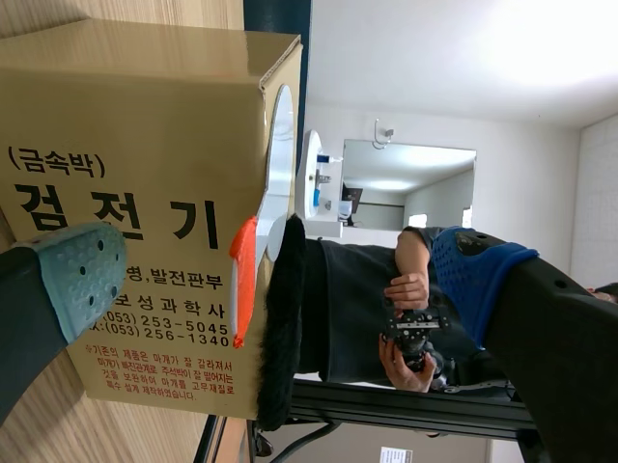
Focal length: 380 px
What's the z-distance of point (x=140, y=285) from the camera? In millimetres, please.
~154 mm.
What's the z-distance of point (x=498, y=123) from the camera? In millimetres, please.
~2641 mm.
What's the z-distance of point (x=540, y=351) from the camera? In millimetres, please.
~74 mm.
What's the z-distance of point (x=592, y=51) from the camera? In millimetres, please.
~1714 mm.
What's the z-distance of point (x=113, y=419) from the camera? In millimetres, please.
~246 mm.
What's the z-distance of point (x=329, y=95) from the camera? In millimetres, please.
~2548 mm.
